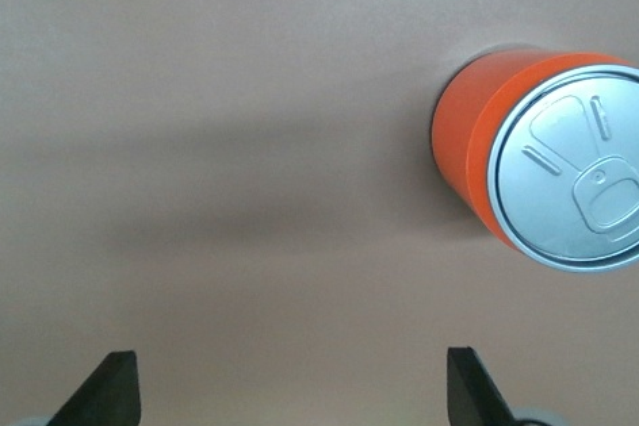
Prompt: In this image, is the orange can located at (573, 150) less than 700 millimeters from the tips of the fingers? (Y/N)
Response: Y

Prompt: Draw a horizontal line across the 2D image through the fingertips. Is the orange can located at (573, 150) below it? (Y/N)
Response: N

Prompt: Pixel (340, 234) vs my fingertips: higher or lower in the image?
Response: higher

